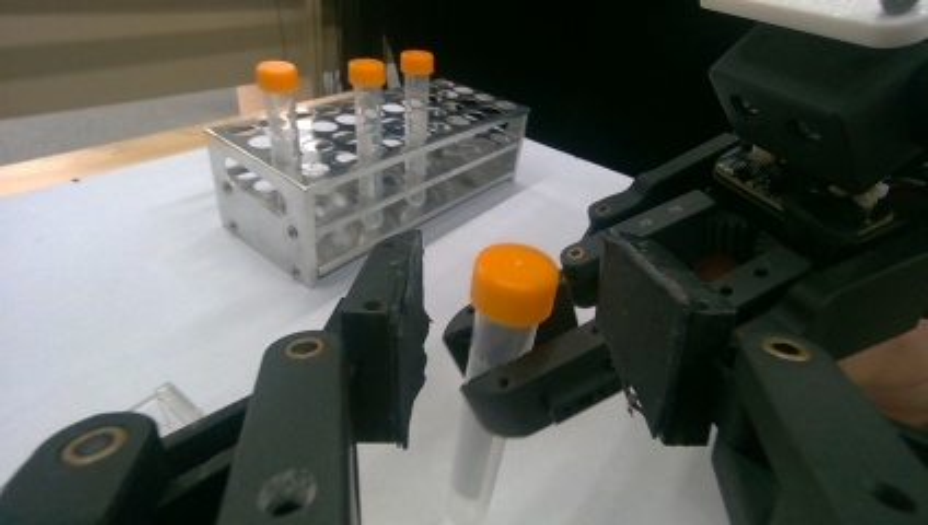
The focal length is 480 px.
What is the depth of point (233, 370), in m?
0.246
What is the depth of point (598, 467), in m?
0.225
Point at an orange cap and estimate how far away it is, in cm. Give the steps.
Pixel: (517, 276)
Endpoints: (474, 277), (555, 293)
Apparent span = √((555 - 474)² + (293 - 277)²) = 83 px
Actual span ≈ 2.0 cm
Distance = focal length × actual span / apparent span = 480 × 2.0 / 83 = 11.6 cm
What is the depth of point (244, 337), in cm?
26.5
